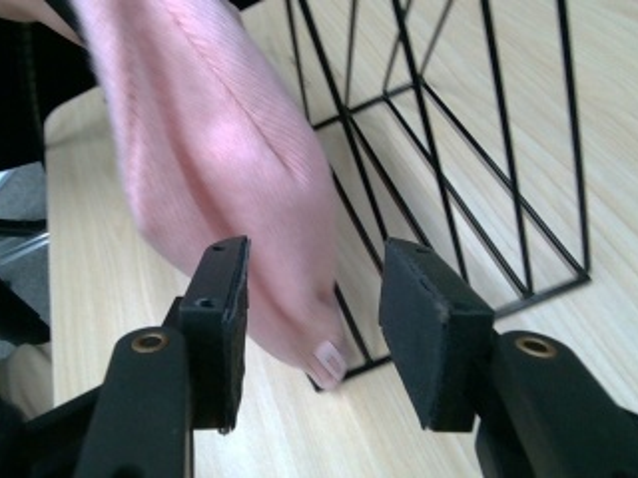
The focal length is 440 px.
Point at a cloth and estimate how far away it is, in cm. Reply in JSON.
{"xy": [220, 150], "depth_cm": 14.0}
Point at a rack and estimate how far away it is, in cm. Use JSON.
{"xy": [469, 150], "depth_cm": 29.3}
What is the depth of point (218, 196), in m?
0.148
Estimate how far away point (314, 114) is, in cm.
35.1
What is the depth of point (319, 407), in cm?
24.3
